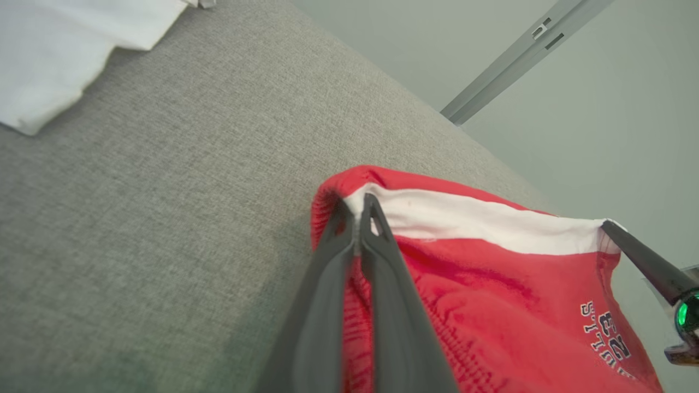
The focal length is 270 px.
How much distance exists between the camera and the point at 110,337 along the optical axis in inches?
2.86

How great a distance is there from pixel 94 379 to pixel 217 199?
65mm

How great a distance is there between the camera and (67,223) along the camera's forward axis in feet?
0.260

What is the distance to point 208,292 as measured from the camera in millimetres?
91

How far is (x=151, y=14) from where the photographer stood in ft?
0.411

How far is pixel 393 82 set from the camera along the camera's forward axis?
0.831 feet

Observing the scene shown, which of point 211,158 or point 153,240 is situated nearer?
point 153,240

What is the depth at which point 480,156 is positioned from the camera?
0.281m

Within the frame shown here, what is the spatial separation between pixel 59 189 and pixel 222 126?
0.063 meters

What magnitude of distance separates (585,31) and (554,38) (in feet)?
0.164

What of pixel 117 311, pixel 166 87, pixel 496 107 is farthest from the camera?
pixel 496 107

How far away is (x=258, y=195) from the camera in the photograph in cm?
11.8

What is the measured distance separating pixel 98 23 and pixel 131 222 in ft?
0.304

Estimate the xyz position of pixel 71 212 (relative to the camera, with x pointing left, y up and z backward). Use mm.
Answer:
(89, -8, -81)

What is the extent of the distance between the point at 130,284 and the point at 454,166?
0.732 feet

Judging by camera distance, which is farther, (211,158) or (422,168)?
(422,168)

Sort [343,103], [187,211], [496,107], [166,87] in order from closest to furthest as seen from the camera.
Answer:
[187,211] < [166,87] < [343,103] < [496,107]

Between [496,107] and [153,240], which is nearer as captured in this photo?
[153,240]

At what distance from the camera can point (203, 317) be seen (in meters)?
0.087

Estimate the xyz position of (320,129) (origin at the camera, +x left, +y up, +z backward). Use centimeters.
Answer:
(1.7, 3.5, -16.1)

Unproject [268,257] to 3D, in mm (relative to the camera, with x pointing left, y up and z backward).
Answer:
(32, -28, -108)

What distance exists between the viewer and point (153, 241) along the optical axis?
0.090 m

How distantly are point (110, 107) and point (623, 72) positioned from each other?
714 millimetres
